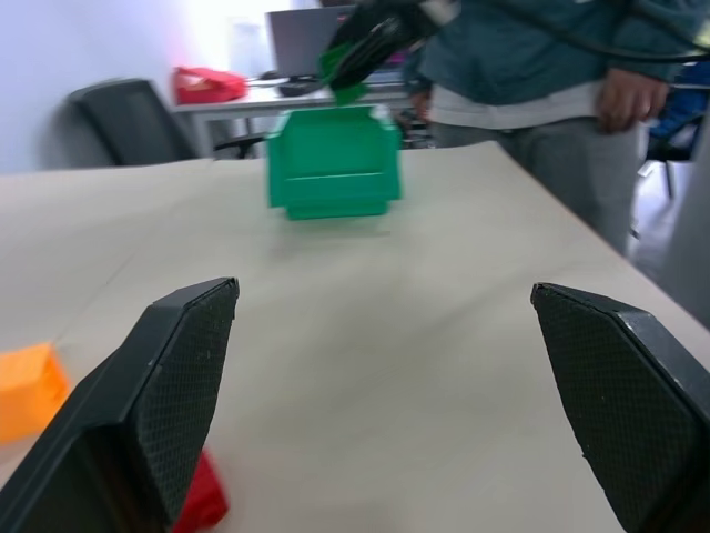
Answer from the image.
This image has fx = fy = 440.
What's the 3D distance the spot at column 206, row 362 to the person at column 531, row 67? Roughly is fine. Answer: 90 centimetres
Work out how far the person at column 531, row 67 is from the camera's viewpoint. Roughly is fine. Answer: 81 centimetres
The spot at column 395, row 156 and the spot at column 125, row 468: which is further from the camera? Answer: the spot at column 395, row 156
